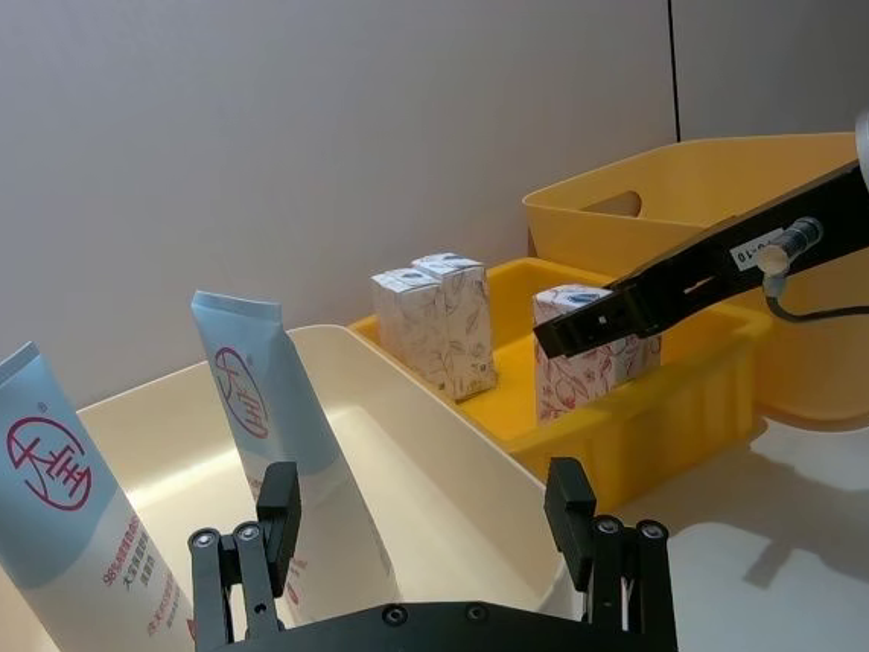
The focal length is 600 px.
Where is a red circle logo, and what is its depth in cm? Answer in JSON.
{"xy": [44, 450], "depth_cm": 21.7}
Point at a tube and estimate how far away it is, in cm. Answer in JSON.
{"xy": [6, 445], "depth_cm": 19.9}
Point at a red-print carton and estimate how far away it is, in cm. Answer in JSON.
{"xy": [568, 381], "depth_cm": 33.5}
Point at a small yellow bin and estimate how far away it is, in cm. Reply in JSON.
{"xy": [667, 419], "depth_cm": 30.9}
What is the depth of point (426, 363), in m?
0.43
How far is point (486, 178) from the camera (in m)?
0.51
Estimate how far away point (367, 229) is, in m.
0.48
